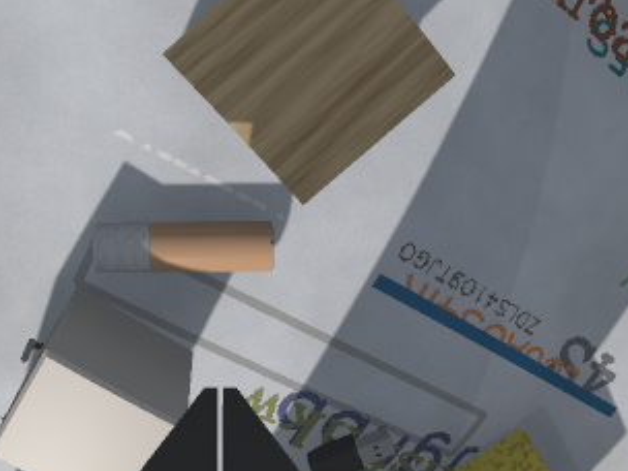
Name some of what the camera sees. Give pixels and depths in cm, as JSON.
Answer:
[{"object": "plug", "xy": [348, 455], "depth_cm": 20.1}, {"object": "battery", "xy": [182, 246], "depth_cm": 16.6}, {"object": "cube", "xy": [96, 401], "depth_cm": 14.8}]

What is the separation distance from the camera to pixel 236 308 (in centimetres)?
19.0

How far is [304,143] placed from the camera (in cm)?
13.1

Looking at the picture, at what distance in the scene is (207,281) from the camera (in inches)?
7.31

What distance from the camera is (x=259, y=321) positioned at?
0.630ft

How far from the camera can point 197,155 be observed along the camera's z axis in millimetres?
173

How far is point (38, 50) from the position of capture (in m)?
0.156

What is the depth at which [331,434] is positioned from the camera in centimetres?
21.1
